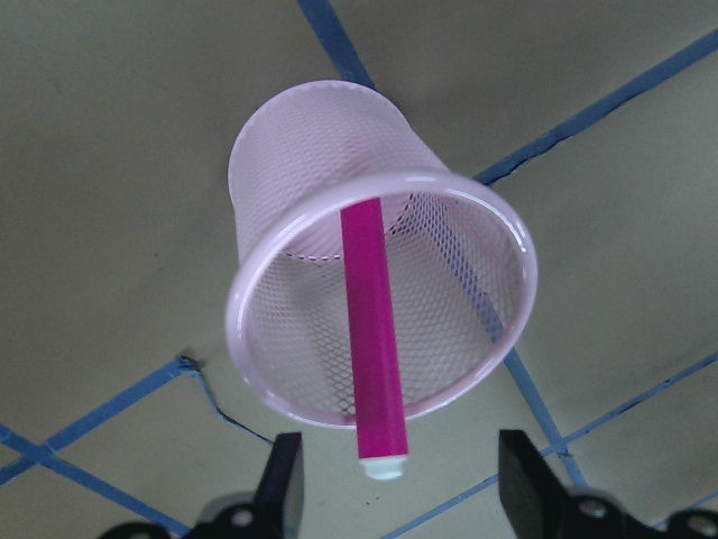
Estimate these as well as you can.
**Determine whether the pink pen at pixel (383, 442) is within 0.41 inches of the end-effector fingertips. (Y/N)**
N

